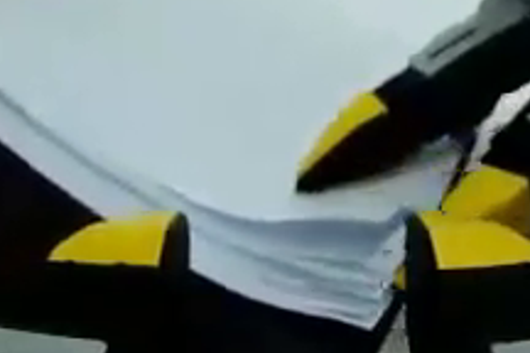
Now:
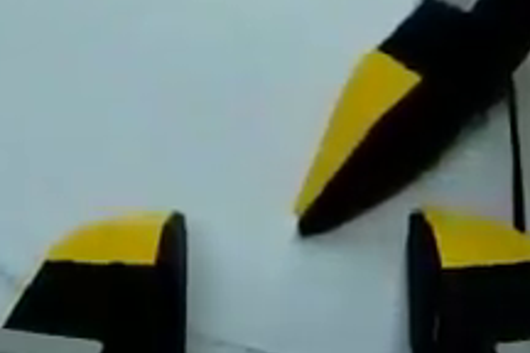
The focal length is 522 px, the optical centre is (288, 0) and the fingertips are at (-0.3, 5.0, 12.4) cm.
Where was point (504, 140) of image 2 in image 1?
[452, 162]
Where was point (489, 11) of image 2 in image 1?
[443, 79]
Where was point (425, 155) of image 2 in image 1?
[390, 159]
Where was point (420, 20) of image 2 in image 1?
[401, 78]
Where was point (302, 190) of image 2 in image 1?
[301, 166]
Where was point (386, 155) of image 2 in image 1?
[358, 153]
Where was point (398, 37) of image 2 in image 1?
[384, 87]
